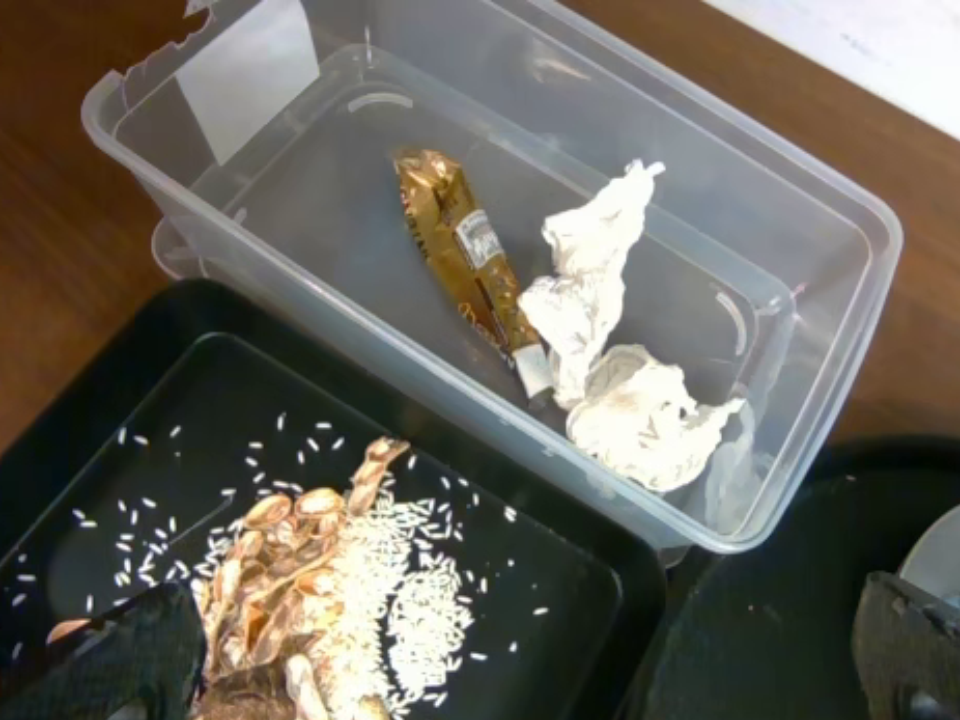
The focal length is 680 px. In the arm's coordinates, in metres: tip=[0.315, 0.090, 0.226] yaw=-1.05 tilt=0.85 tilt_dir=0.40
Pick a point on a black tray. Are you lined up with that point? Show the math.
Black tray: pixel (208, 370)
Spot straight below the gripper: (457, 638)
Gap right in the image ≈ -0.131 m
Gap up in the image ≈ 0.124 m
Image right, in the arm's axes = (cos(yaw), sin(yaw)) = (cos(-1.05), sin(-1.05)) = (0.498, -0.867)
Image up, in the arm's axes = (-sin(yaw), cos(yaw)) = (0.867, 0.498)
Move = gap right × image right + gap up × image up = -0.131 × (0.498, -0.867) + 0.124 × (0.867, 0.498) = (0.042, 0.175) m
Goal = tip + move = (0.315, 0.090) + (0.042, 0.175) = (0.357, 0.265) m
Distance to move = √(0.042² + 0.175²) = 0.180 m
Lined up (within 0.02 m)? 0.180 ≥ 0.02, so no
